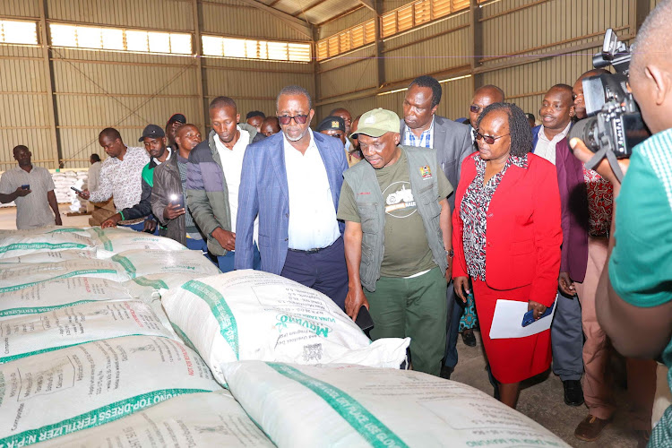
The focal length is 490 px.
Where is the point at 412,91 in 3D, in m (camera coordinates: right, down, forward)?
(0.52, -0.89, 3.29)

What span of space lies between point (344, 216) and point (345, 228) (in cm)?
9

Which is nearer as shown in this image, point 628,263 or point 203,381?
point 628,263

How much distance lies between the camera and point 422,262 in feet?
8.77

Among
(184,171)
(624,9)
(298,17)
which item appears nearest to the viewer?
(184,171)

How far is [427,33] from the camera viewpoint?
13648mm

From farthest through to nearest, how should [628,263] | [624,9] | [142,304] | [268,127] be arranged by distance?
[624,9], [268,127], [142,304], [628,263]

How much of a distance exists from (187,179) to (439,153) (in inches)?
70.5

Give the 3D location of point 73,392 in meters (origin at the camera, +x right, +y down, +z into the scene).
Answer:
(-0.69, 0.44, 1.27)

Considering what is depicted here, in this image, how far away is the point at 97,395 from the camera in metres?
1.27

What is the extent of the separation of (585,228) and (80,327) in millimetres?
2519

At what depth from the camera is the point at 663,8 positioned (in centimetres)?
73

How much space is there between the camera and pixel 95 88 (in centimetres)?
1582

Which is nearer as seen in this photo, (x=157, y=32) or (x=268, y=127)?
(x=268, y=127)

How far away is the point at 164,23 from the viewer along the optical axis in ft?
53.2

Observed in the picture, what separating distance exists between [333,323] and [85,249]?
2.16m

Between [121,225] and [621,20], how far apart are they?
9.66 meters

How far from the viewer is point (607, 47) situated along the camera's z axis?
94cm

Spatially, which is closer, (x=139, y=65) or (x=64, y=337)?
(x=64, y=337)

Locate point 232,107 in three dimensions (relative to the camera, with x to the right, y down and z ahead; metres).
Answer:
(-0.75, -0.85, 3.53)

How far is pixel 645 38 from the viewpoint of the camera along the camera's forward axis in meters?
0.74

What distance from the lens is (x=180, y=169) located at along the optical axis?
420cm

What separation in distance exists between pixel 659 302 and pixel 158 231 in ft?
17.5
